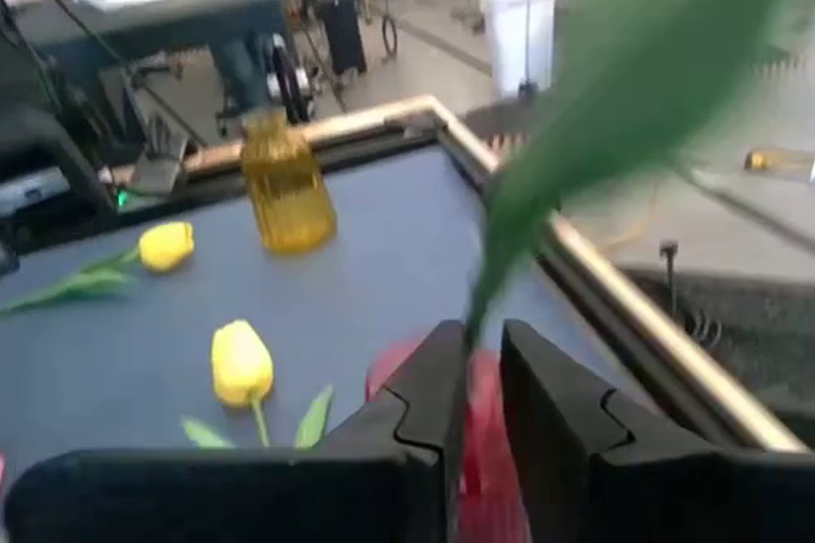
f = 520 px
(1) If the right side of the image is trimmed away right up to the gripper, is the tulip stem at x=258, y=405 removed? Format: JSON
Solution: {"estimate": "no"}
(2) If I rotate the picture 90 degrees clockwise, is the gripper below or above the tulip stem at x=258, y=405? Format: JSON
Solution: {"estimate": "below"}
